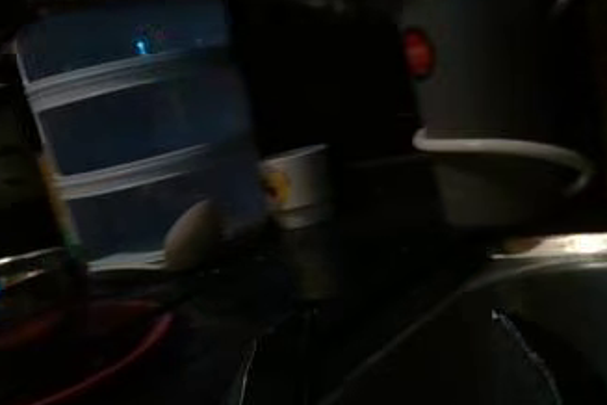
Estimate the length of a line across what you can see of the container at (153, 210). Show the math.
Actual size ≈ 19.2 cm
Opposite edges: (72, 230), (258, 185)
Size in pixels = √((258 − 72)² + (230 − 185)²) = 191 px
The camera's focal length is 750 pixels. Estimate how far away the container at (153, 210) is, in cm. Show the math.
Distance = focal length × actual size / size in pixels = 750 × 19.2 / 191 = 75.4 cm
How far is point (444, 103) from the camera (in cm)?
56.2
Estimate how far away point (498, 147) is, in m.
0.545
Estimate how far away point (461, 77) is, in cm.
55.1
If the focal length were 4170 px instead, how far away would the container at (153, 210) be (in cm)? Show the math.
Distance = focal length × actual size / size in pixels = 4170 × 19.2 / 191 = 419.2 cm
